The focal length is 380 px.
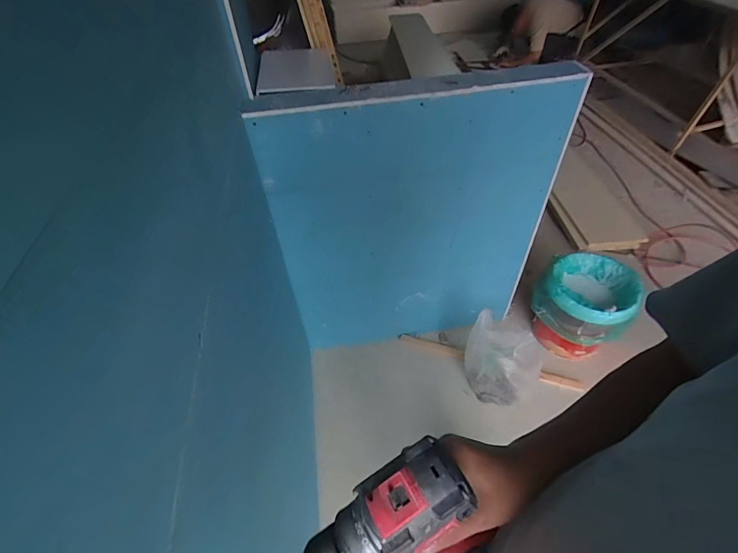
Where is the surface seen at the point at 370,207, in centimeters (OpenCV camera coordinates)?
(0.4, -21.9, 121.5)

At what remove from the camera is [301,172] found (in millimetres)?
1047

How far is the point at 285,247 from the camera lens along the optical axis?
4.085 feet

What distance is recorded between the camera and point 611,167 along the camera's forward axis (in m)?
2.275

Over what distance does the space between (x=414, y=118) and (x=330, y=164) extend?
25.3 centimetres

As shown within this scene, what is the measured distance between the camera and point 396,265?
141.3 centimetres

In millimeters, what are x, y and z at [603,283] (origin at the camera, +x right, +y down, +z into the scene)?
(915, 27, 1484)

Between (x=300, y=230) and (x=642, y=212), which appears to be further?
(x=642, y=212)

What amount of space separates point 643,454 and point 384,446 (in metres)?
1.359

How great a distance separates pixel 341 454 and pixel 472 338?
2.208ft

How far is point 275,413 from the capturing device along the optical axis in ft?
3.724

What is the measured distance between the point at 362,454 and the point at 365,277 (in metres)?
0.694

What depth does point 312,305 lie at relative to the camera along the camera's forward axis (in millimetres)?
1461

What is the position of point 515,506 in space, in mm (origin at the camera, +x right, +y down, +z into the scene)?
(125, 196, 324)

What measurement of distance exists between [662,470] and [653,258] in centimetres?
214.1

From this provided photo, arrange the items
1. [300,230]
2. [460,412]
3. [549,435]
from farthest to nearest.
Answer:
[460,412], [300,230], [549,435]

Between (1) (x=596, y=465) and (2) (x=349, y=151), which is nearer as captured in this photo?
(1) (x=596, y=465)

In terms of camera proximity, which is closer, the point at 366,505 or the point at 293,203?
the point at 366,505

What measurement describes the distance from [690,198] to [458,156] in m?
1.853

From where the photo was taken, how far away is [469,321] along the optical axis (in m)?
1.629

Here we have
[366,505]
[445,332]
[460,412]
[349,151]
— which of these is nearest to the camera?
[366,505]

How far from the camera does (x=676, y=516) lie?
0.207 meters

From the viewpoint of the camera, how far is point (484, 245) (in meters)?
1.392
